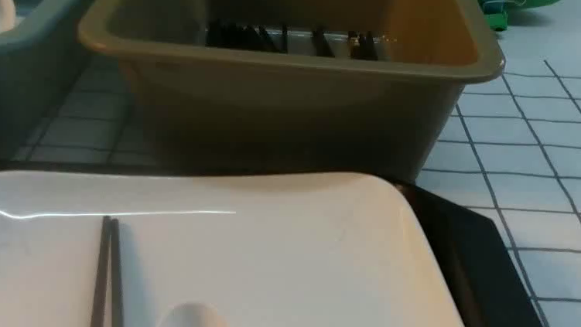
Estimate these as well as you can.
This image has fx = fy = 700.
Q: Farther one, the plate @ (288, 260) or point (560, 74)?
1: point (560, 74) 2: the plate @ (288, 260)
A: 1
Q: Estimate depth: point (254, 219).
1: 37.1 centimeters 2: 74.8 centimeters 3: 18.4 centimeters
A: 1
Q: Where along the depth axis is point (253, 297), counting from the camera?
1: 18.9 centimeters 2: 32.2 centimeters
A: 2
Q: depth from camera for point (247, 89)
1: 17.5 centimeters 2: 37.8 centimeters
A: 2
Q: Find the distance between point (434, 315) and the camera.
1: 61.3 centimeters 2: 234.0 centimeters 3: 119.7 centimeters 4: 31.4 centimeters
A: 4
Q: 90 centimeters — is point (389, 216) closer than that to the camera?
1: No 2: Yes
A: 2
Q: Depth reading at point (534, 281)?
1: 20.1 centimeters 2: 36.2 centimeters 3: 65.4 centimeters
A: 2
